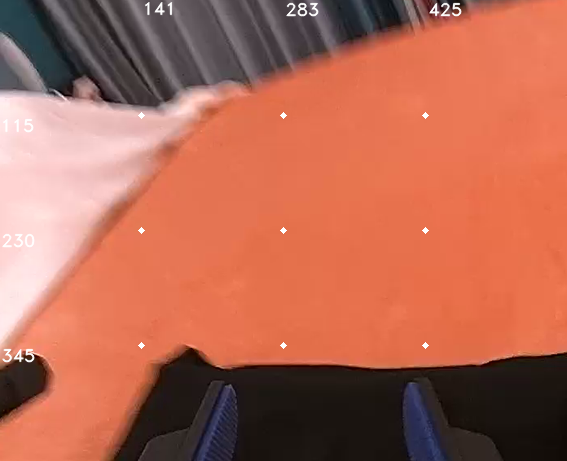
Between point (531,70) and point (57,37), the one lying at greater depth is point (57,37).
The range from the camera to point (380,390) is 25 cm.
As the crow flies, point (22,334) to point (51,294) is 9 cm.
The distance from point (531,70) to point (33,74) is 168 cm.
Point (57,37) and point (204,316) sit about 205 cm from each other.
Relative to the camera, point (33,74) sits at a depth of 165 cm.
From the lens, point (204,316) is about 45 cm away.
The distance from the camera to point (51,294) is 73 cm.
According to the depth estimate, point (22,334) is 65 cm from the camera.
